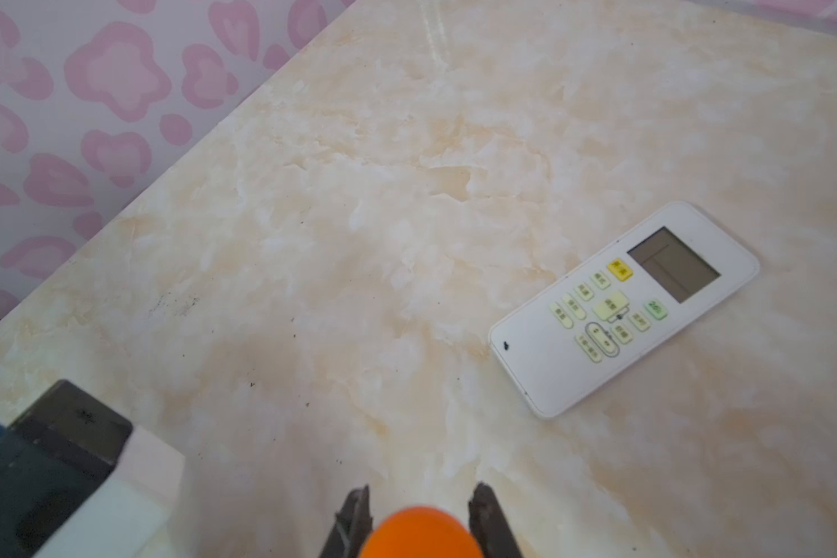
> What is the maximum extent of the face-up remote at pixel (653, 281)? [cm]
13.2 centimeters.
